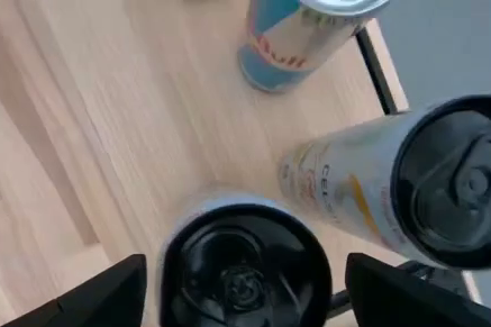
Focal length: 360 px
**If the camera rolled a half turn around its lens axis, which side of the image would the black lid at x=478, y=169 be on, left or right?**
left

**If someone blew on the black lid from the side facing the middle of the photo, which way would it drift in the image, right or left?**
right

